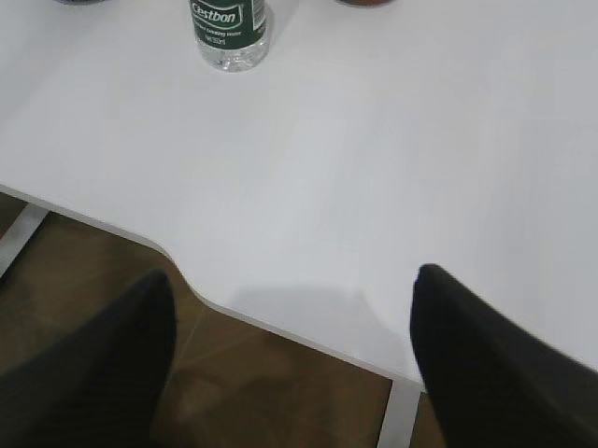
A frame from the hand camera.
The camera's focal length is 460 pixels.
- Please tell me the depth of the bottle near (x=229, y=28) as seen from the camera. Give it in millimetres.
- 322 mm
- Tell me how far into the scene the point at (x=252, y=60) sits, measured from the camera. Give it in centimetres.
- 35.3 cm
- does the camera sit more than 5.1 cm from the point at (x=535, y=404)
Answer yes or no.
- Yes
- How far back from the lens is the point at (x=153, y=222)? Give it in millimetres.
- 295 mm
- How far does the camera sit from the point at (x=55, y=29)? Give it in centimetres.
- 37.2 cm
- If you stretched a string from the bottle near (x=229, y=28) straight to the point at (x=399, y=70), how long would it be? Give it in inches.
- 5.2 in
